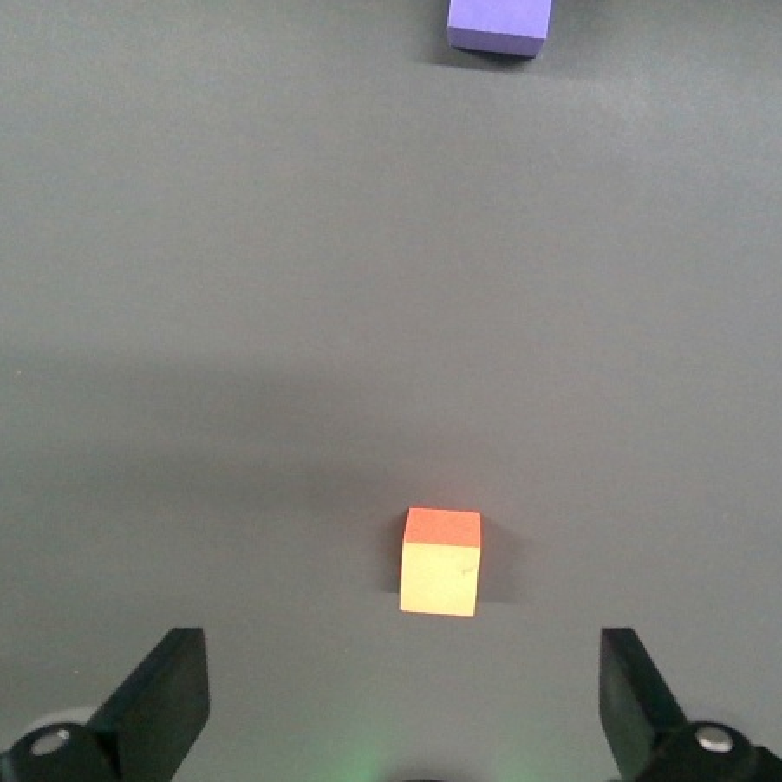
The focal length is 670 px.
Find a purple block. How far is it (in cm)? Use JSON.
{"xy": [486, 23], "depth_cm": 41.3}
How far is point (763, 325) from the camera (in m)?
0.51
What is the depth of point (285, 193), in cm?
49.8
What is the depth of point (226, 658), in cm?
62.8
